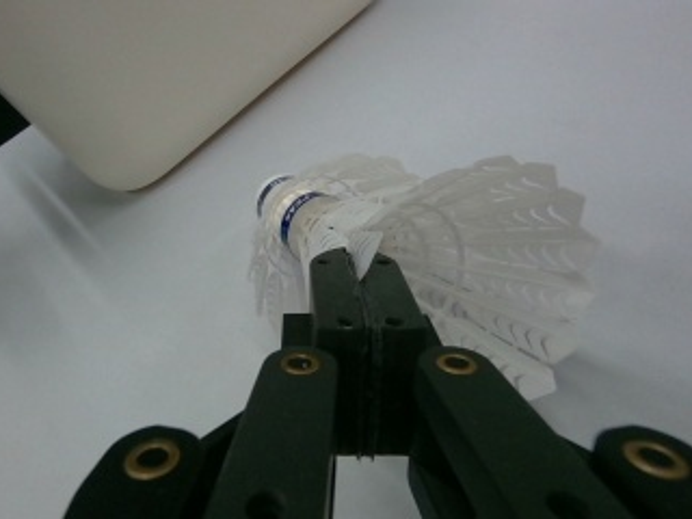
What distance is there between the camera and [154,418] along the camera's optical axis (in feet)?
0.54

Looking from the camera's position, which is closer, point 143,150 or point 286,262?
point 286,262

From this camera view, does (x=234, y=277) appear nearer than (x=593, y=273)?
No

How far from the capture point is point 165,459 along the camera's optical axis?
0.06 m

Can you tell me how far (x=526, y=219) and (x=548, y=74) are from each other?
0.12 meters

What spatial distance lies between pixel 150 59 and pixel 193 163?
63mm

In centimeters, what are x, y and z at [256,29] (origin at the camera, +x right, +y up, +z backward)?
(-5.1, 13.0, -26.1)

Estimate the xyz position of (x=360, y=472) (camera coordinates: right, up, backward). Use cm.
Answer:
(0.3, -5.5, -12.2)

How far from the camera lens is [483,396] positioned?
6.6 centimetres

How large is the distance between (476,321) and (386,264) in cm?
3.1

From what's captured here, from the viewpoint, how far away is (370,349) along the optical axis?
0.265 ft

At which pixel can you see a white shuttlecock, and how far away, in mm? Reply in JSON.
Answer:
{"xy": [455, 249], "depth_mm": 135}

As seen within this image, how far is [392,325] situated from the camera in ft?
0.27

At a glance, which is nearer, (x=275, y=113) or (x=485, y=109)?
(x=485, y=109)

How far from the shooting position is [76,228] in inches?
10.69

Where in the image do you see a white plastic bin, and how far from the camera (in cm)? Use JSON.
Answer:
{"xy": [143, 87], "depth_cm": 23.2}

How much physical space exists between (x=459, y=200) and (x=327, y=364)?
78 millimetres

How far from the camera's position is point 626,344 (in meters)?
0.13

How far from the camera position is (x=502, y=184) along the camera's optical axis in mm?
133
